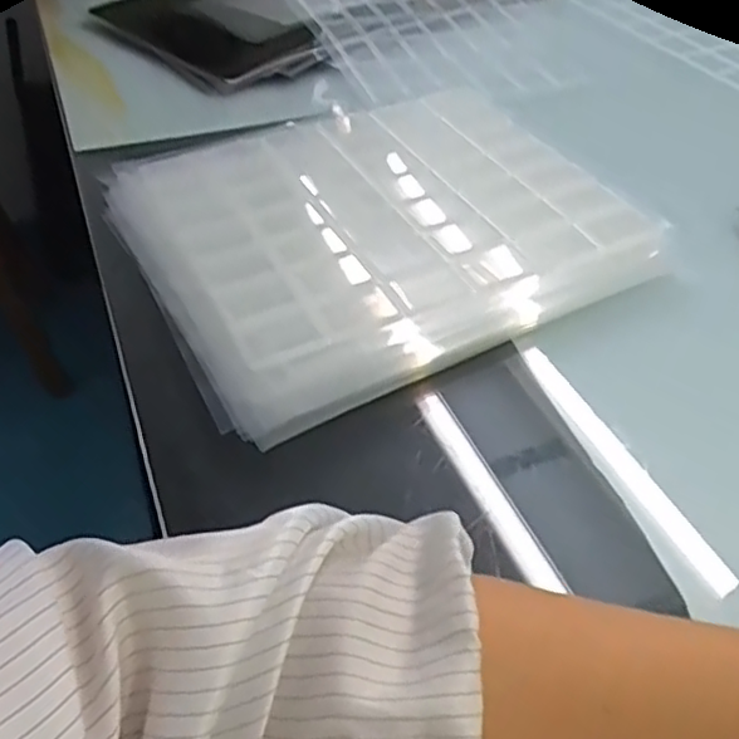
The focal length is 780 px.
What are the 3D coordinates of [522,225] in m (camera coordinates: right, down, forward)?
(0.091, -0.085, 0.462)

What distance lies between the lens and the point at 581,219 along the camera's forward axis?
466 mm

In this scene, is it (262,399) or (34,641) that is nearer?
(34,641)

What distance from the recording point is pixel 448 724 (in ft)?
0.661

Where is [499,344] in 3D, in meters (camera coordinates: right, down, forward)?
(0.069, -0.013, 0.416)

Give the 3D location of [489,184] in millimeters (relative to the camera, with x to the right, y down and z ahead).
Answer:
(75, -115, 485)

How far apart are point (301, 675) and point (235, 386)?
0.596 ft

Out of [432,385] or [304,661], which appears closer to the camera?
[304,661]

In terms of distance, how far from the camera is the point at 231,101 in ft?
2.121

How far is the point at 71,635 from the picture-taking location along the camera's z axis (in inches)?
8.22

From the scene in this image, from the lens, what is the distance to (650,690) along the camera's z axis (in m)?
0.215

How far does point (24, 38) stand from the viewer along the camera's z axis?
131.8 centimetres

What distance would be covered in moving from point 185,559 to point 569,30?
2.207ft

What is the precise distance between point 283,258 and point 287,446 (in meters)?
0.119

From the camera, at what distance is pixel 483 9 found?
76.5 cm

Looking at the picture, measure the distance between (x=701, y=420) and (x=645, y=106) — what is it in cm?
28.3

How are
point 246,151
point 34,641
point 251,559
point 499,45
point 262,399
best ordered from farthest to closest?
point 499,45 > point 246,151 > point 262,399 > point 251,559 > point 34,641

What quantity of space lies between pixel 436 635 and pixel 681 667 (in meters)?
0.068

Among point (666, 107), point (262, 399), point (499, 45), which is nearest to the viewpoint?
point (262, 399)

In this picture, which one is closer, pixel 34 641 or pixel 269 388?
pixel 34 641

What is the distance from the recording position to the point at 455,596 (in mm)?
218

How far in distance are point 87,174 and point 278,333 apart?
238 millimetres

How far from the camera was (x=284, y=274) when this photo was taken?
0.420 meters
